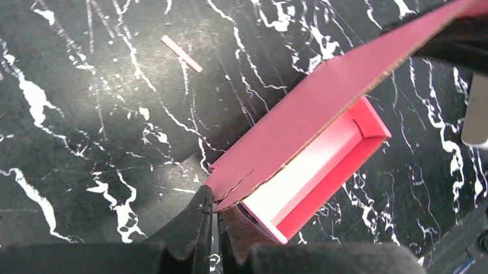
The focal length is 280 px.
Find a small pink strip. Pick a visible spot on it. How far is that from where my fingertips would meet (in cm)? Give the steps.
Where the fingertips would meet: pixel (214, 192), depth ≈ 14.9 cm
Small pink strip: pixel (165, 39), depth ≈ 19.9 cm
Forward = object depth − fingertip depth = 19.9 − 14.9 = 5.0 cm
Right of the fingertips ≈ -3.5 cm
Down from the fingertips ≈ -10.3 cm
Total distance = √(forward² + right² + down²) = √(5.0² + (-3.5)² + (-10.3)²) = 12.0 cm
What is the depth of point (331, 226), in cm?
28.0
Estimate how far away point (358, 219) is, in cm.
29.1
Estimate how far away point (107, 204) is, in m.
0.203
